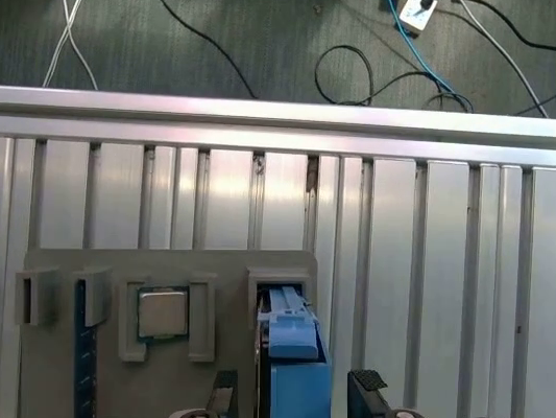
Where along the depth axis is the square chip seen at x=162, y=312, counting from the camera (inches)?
~10.9 in
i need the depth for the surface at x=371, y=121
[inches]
~12.1 in
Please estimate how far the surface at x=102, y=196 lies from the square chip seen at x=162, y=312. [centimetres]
~9.6 cm
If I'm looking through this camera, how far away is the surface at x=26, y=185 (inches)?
~11.7 in
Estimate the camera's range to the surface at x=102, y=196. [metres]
~0.299 m
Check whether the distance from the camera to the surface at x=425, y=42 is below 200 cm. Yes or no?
yes
